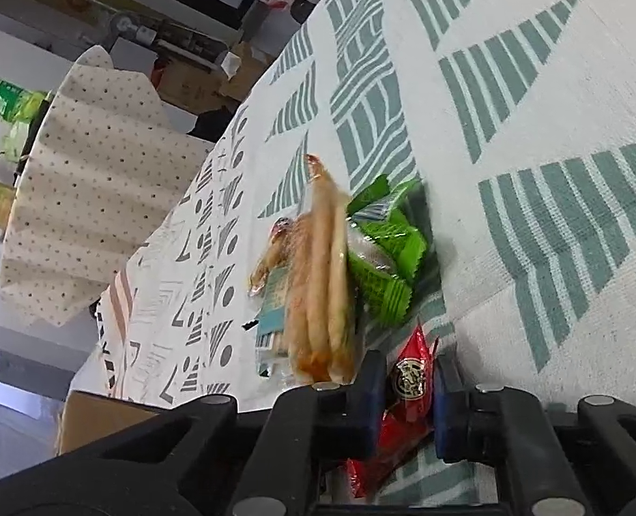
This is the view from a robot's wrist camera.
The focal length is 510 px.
| the spot at [462, 217] range from camera | 178 millimeters. |
| closer: the spot at [111, 446] or the red candy wrapper located at [411, 379] | The spot at [111, 446]. |
| the red candy wrapper located at [411, 379] to the spot at [462, 217] straight line | 71 millimeters. |
| the spot at [583, 60] depth (from camera) | 146 millimeters. |
| depth at the spot at [119, 1] | 2865 millimeters. |
| the spot at [563, 14] depth from viewpoint | 159 millimeters. |
| the spot at [487, 141] depth from viewpoint | 178 millimeters. |
